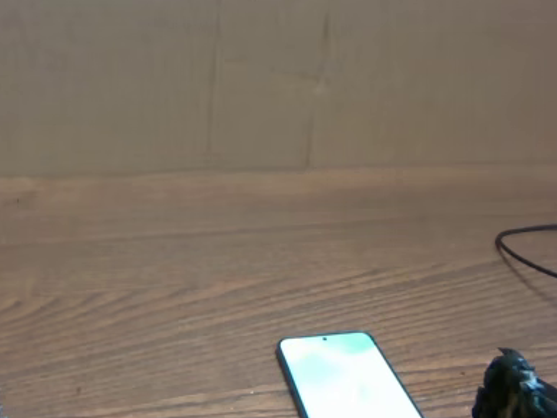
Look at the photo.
What's the camera's distance to the spot at (6, 35)? Answer in millimeters.
492

What's the camera's distance to the spot at (287, 157)? Answer in millimeters.
675

What's the camera's distance to the spot at (523, 384)? Answer in millimeters.
83

What's the camera's distance to the spot at (12, 307)? Answer in millimeters.
348

What's the camera's distance to the spot at (524, 85)? Answer in millimeters.
756

What's the camera's distance to the spot at (297, 95)? Answer in millimeters.
641

How far into the scene is the spot at (209, 391), counting from the camera? Answer in millimeters.
306

